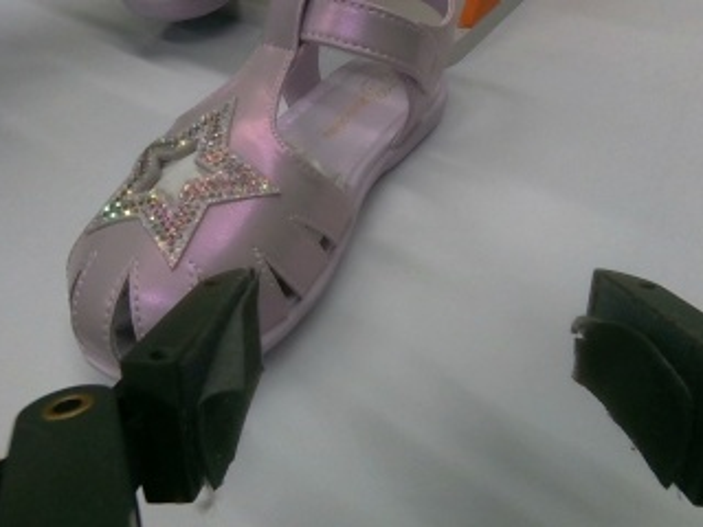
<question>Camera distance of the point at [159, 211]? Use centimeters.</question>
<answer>12.0 cm</answer>
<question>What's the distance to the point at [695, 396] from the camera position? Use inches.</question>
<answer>2.6 in</answer>
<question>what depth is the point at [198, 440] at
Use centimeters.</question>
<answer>6.9 cm</answer>
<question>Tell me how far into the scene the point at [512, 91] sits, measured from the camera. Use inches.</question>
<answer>8.9 in</answer>
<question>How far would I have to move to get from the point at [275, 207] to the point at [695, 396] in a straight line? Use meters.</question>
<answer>0.100 m</answer>
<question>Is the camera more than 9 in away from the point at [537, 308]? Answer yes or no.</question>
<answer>no</answer>
